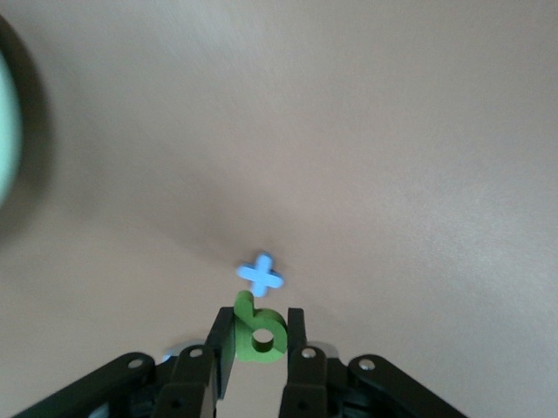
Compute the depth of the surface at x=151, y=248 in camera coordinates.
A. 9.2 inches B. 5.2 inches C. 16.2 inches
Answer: A
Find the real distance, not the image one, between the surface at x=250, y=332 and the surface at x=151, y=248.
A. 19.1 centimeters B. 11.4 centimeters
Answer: B
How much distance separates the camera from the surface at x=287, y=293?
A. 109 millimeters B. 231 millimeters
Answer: B
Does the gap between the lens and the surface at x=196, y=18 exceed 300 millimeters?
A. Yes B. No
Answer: B
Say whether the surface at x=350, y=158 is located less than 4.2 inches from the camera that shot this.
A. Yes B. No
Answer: B
